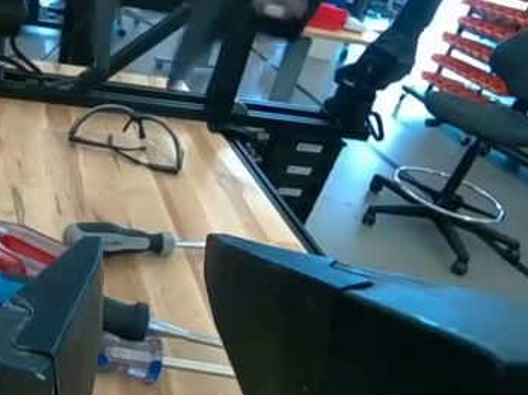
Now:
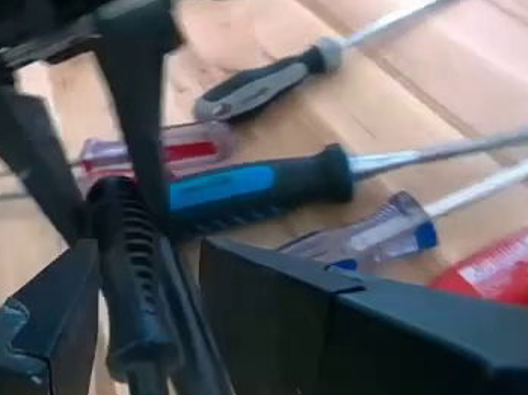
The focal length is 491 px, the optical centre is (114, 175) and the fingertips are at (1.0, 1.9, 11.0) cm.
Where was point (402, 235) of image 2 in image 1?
[142, 363]
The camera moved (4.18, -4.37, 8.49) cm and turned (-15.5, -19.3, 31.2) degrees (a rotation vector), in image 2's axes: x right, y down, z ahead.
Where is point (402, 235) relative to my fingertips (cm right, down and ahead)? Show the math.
Same point in image 1: (142, 363)
Lens distortion: small
Corrected for the turn = (142, 363) rotated by (15.5, 19.3, -31.2) degrees = (369, 150)
Disparity in y = 150 − 235 = -85 px
Pixels from centre = 150 − 175 = -25 px
Depth = (focal length × move down − pixels from centre × move ahead) / disparity = (491 × (-4.37) − (-25) × 8.49) / (-85) = (-2145.67 − (-212.25)) / (-85) = -1933.42 / (-85) = 22.7 cm
Right of the camera ≈ 13.4 cm
Down from the camera ≈ 2.9 cm
From the fingertips = (right, down, depth) − fingertips = (13.4, 2.9, 22.7) − (1.0, 1.9, 11.0) = (12.4, 1.0, 11.7) cm
Is that point where the fingertips would close? no
